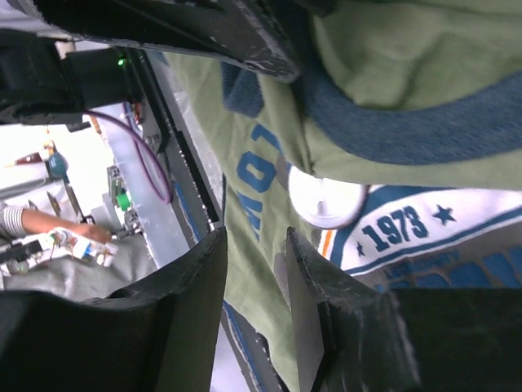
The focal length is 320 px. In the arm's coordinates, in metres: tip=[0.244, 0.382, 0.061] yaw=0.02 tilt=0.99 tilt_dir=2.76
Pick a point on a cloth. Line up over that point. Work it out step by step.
Cloth: pixel (418, 53)
Going straight down, the gripper lands at: (298, 215)
Gap right in the image ~ 0.040 m
Gap up in the image ~ 0.079 m
Image right, in the arm's axes = (cos(yaw), sin(yaw)) = (cos(0.02), sin(0.02)) = (1.000, 0.020)
Image up, in the arm's axes = (-sin(yaw), cos(yaw)) = (-0.020, 1.000)
Move = gap right * image right + gap up * image up = 0.040 * (1.000, 0.020) + 0.079 * (-0.020, 1.000) = (0.038, 0.080) m
New position = tip + move = (0.244, 0.382) + (0.038, 0.080) = (0.282, 0.462) m
Distance to move = sqrt(0.038**2 + 0.080**2) = 0.089 m
Already lined up (within 0.02 m)? 0.089 >= 0.02, so no
